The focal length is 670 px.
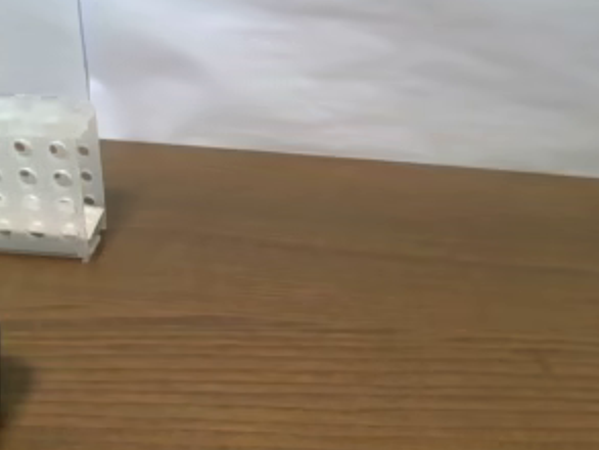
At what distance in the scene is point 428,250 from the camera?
0.492 m

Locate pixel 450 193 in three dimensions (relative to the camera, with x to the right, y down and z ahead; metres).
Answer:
(0.131, -0.026, 0.582)

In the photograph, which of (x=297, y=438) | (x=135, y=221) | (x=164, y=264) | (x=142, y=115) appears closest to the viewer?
(x=297, y=438)

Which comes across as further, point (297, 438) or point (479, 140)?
point (479, 140)

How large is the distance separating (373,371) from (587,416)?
0.116 meters

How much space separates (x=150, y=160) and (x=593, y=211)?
0.386 m

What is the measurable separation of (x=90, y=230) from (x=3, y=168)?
2.65 inches

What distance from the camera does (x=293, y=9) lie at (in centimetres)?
57.9

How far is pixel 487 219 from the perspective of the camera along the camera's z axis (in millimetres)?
541

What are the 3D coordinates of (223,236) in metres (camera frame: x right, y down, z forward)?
(-0.055, 0.009, 0.492)

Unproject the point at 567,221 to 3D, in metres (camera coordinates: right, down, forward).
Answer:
(0.220, -0.002, 0.550)

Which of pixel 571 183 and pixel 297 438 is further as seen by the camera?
pixel 571 183

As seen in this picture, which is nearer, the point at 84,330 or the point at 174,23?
the point at 84,330

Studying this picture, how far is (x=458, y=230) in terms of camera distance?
1.717ft

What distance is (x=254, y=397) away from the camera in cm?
34.6

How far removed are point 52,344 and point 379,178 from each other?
32.6 centimetres

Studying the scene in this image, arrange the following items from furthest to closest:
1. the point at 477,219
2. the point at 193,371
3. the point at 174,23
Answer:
the point at 174,23
the point at 477,219
the point at 193,371

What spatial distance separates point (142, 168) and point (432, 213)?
9.84 inches

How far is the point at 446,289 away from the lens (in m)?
0.449

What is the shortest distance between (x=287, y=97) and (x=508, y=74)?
19.4 centimetres

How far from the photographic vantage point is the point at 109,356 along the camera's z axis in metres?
0.367

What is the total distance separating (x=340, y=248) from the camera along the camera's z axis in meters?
0.487

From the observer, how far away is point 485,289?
45.2 centimetres
